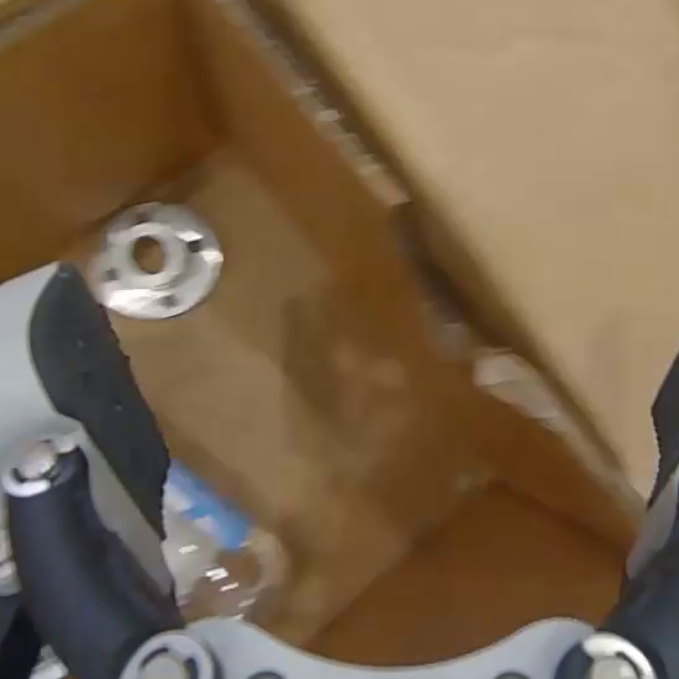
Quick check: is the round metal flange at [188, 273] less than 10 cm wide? Yes.
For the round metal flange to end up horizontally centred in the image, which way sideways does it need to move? Right.
